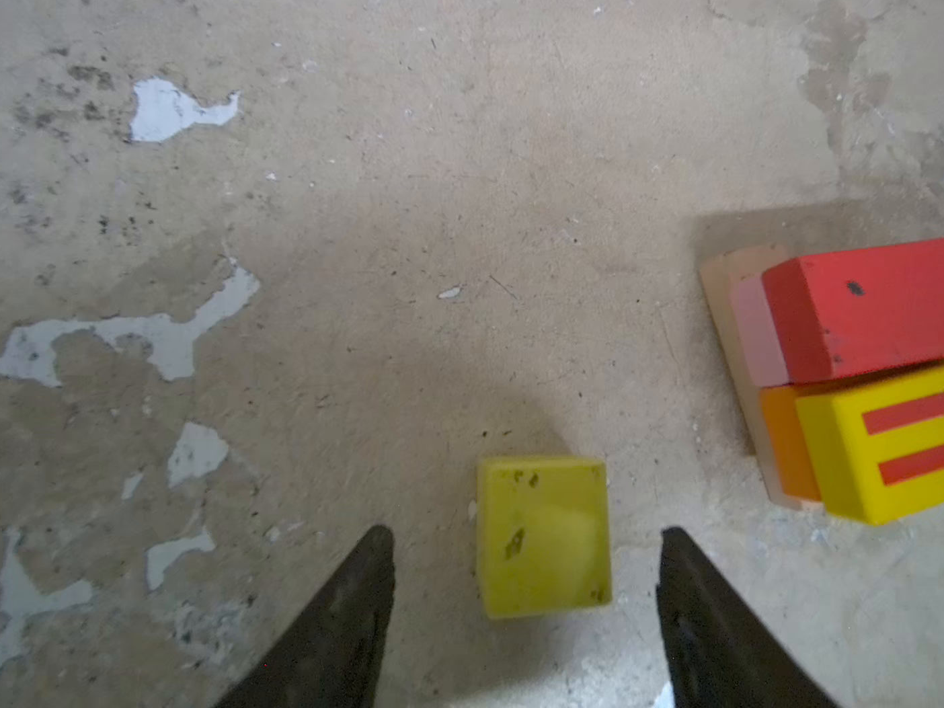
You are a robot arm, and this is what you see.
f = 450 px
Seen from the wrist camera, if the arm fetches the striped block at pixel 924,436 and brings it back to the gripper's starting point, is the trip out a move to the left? no
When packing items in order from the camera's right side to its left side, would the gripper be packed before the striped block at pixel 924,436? no
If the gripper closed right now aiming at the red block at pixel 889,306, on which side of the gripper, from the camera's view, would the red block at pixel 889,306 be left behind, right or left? right
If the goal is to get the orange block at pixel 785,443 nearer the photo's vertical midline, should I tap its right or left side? right
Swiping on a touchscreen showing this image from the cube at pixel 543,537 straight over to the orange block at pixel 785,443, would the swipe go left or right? right
